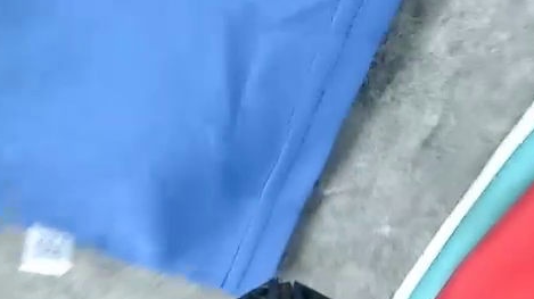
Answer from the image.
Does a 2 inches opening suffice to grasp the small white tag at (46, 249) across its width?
yes
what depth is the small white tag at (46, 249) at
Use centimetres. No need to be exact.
~20 centimetres
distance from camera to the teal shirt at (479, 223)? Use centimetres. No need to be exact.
~18 centimetres
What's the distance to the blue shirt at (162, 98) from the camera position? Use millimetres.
~184 millimetres
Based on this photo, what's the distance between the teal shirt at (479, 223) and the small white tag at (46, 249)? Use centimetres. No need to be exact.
~17 centimetres
